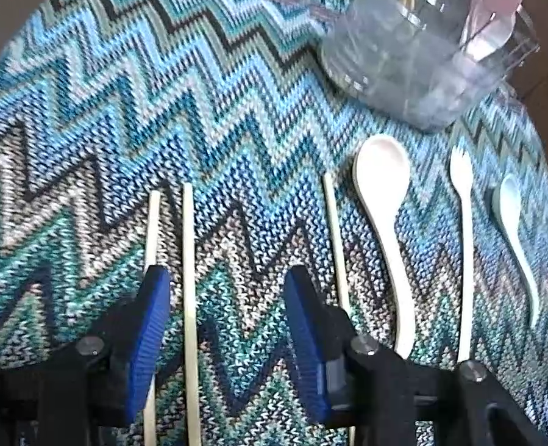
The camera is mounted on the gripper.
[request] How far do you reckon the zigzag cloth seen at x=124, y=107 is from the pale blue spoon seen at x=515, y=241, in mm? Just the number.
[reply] 351
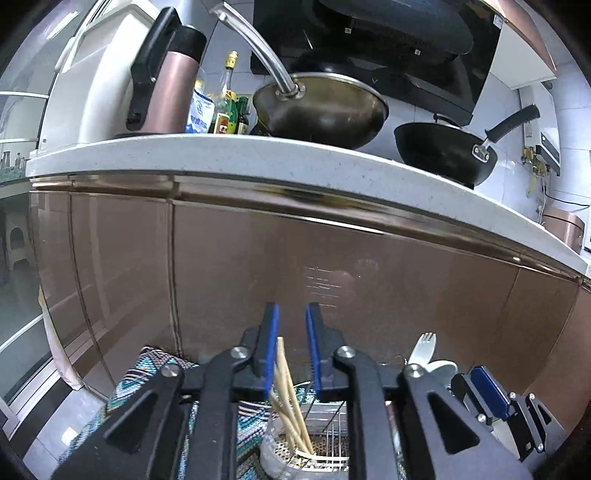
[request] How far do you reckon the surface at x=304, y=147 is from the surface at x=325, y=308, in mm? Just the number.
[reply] 192
